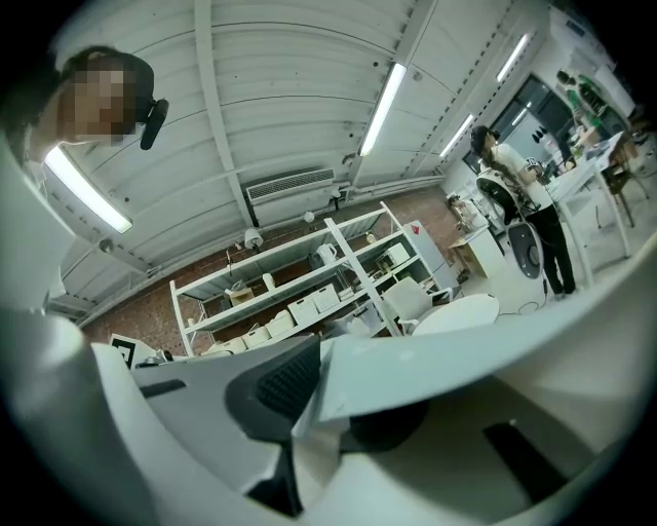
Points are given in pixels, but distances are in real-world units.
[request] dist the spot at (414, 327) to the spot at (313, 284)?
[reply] 137.6 centimetres
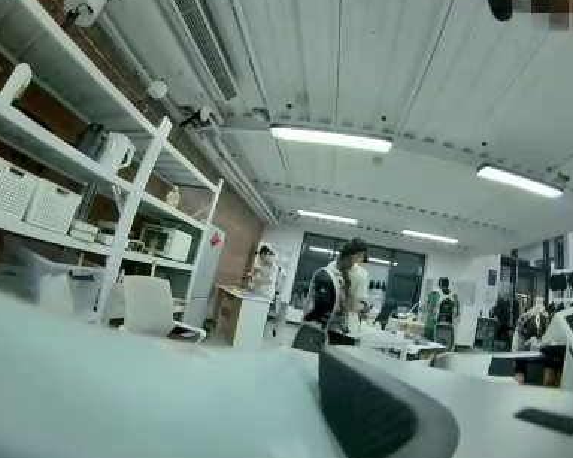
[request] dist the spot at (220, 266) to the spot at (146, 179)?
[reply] 282.5 centimetres
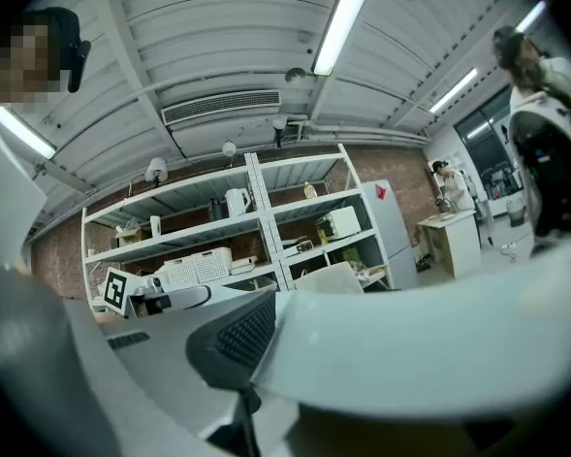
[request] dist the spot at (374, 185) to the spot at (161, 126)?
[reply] 245.3 centimetres
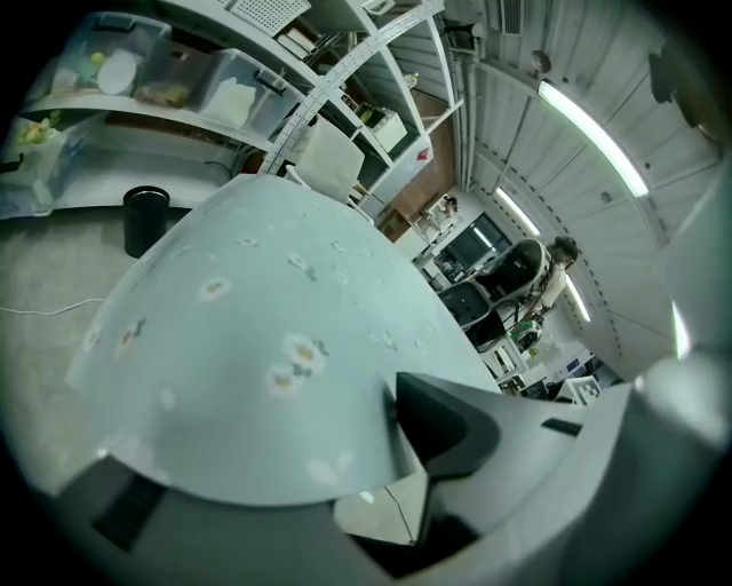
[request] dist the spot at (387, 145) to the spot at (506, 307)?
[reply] 147.1 centimetres
